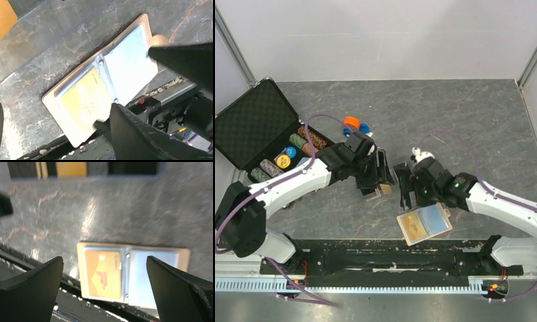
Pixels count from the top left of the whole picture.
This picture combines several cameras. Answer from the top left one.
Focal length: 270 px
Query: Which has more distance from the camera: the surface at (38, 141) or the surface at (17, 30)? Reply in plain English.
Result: Comparing the surface at (17, 30) with the surface at (38, 141), the object at greater depth is the surface at (38, 141).
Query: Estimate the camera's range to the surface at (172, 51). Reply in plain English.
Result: The surface at (172, 51) sits 0.249 m from the camera.
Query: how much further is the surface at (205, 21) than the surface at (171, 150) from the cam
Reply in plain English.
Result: The depth offset of the surface at (205, 21) relative to the surface at (171, 150) is 0.338 m.
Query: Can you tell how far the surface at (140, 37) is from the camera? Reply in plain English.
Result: Relative to the camera, the surface at (140, 37) sits at a depth of 0.325 m.
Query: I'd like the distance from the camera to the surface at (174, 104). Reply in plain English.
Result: Judging by eye, the surface at (174, 104) is 0.460 m from the camera.
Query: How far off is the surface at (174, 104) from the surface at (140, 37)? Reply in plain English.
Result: The real-world distance between the surface at (140, 37) and the surface at (174, 104) is approximately 0.178 m.
